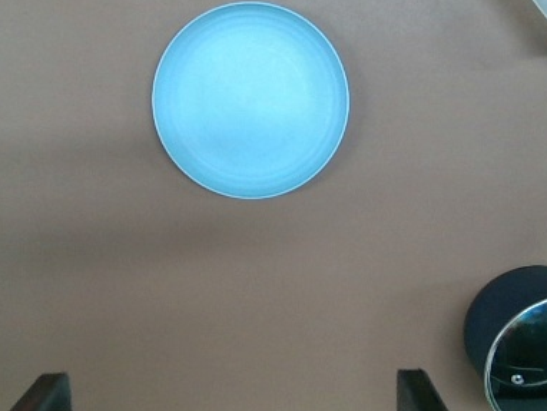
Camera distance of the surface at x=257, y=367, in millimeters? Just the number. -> 663
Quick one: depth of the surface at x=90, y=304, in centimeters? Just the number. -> 64.3
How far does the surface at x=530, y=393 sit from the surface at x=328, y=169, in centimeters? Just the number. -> 31.2
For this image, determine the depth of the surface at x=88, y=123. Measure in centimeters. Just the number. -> 58.8
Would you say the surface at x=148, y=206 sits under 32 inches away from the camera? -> Yes
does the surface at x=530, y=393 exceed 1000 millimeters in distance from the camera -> No
